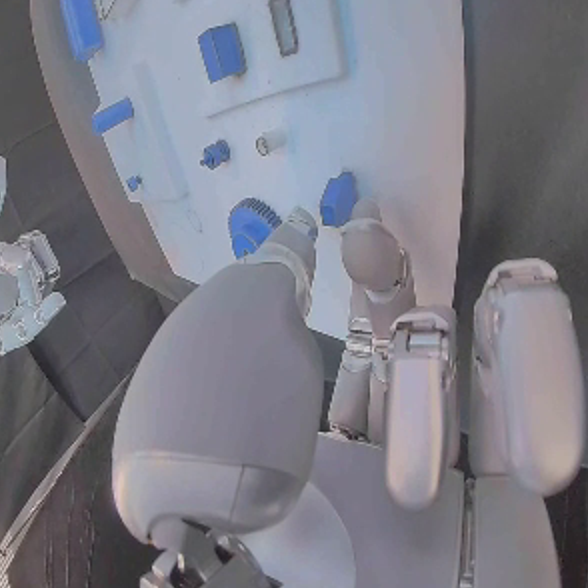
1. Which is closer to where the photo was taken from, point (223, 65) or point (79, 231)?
point (223, 65)
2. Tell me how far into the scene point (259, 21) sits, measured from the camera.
4.2 inches
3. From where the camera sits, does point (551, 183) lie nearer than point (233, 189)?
yes
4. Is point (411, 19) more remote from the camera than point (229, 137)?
no
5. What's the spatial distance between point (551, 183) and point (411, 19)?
3.2 inches
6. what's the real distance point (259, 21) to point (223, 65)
1.0 inches
